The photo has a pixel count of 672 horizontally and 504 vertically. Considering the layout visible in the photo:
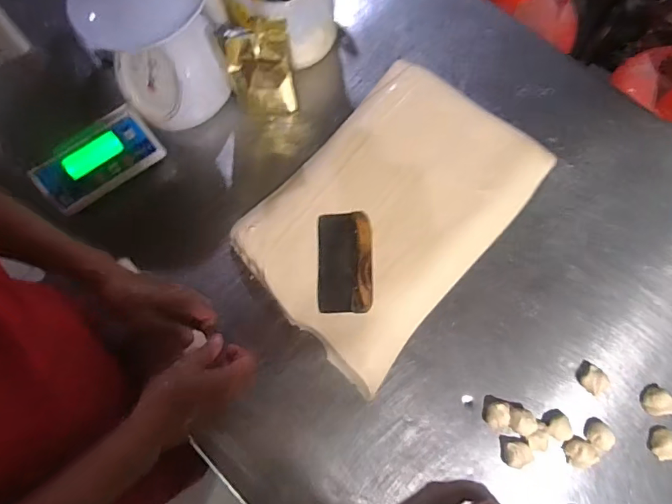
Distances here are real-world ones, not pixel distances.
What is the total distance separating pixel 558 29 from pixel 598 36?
71.9 cm

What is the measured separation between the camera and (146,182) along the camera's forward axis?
0.76 meters

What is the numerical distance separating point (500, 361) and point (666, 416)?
217 millimetres

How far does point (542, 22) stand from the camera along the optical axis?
956 millimetres

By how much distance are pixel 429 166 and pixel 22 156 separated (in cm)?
58.4

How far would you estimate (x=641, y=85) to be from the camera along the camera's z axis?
0.90 metres

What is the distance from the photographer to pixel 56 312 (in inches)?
19.61

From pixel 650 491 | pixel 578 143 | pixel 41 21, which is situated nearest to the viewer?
pixel 650 491

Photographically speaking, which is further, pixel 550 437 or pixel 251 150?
pixel 251 150

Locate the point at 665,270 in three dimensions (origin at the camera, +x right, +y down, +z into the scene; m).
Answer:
(0.488, 0.028, 0.651)

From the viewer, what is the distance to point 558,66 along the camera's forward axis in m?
0.78

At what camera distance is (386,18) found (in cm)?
81.7

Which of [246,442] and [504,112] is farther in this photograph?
[504,112]

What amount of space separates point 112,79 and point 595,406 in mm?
843

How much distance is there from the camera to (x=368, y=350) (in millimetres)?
636

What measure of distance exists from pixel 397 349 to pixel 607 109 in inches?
20.49

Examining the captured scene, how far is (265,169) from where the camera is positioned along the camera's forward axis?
0.76m

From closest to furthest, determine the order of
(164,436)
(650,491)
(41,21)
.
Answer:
(164,436)
(650,491)
(41,21)

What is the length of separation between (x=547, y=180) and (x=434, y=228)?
0.21m

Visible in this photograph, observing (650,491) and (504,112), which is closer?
(650,491)

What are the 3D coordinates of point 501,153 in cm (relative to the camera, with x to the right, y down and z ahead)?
(24.4, -14.5, 66.5)

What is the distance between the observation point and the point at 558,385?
2.021 feet

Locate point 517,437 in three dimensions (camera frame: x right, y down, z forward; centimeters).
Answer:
(24.1, 24.6, 59.8)
